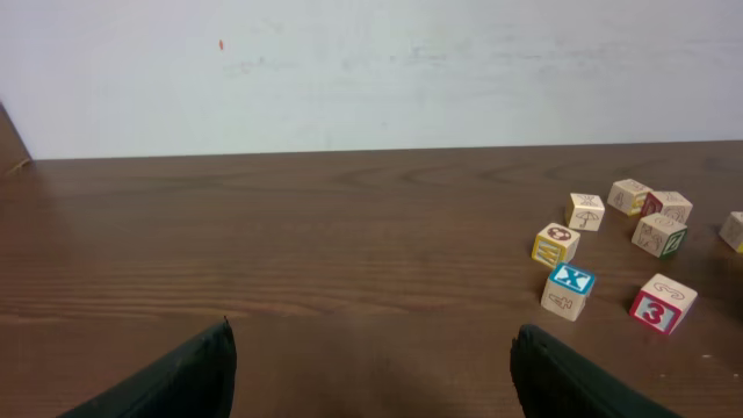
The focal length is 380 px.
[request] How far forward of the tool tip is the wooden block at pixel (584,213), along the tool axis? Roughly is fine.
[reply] 285 millimetres
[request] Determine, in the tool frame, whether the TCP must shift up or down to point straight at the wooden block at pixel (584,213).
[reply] down
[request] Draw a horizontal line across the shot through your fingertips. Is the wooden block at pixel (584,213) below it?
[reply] no
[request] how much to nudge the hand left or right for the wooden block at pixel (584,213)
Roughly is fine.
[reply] right: 222 millimetres
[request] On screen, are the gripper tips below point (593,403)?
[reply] no
